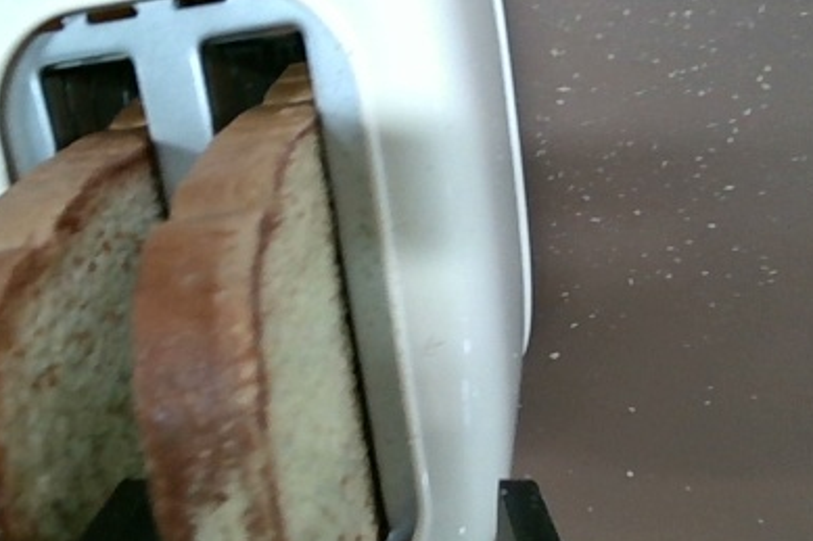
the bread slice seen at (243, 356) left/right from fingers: left 0.4 in
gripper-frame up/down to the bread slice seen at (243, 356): up 1.8 in
